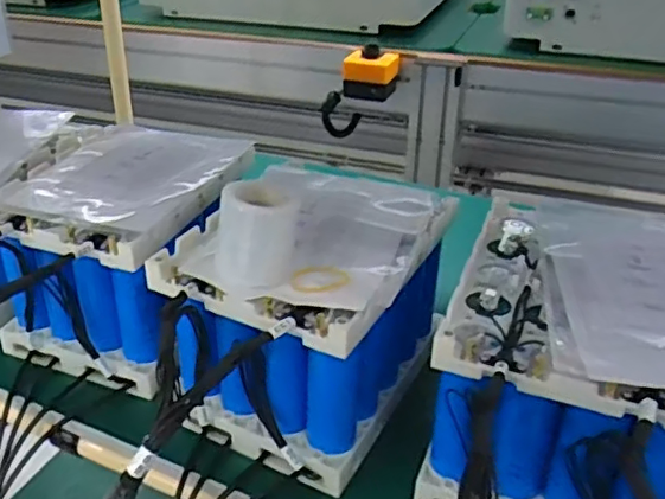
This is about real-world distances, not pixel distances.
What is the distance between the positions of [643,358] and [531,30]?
0.761m

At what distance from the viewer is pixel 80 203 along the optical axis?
0.607 meters

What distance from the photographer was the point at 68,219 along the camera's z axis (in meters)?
0.587

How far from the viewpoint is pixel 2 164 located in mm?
679

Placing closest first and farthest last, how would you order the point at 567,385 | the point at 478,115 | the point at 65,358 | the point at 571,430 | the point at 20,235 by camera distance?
the point at 567,385 → the point at 571,430 → the point at 20,235 → the point at 65,358 → the point at 478,115

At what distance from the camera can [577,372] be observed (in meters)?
0.446

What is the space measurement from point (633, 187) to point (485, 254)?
4.030ft

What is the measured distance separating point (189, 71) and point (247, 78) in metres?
0.120

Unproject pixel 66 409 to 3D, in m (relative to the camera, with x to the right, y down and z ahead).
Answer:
(-0.236, 0.143, 0.611)

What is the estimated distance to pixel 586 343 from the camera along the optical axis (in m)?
0.466

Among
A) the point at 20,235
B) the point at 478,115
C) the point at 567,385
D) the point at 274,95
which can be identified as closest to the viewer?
the point at 567,385

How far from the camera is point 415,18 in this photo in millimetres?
1201

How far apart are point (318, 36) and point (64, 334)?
2.630 feet

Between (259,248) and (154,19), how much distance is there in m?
0.988

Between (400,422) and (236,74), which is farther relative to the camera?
(236,74)

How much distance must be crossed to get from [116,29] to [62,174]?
487 mm

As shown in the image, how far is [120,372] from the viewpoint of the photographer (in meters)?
0.636

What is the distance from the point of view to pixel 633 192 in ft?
5.554

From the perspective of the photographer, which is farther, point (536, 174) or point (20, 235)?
point (536, 174)

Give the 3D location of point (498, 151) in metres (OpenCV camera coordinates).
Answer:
(0.426, -0.255, 1.872)

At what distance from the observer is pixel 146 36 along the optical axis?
1.327 metres

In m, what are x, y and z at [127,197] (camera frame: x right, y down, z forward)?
(-0.183, -0.046, 0.615)
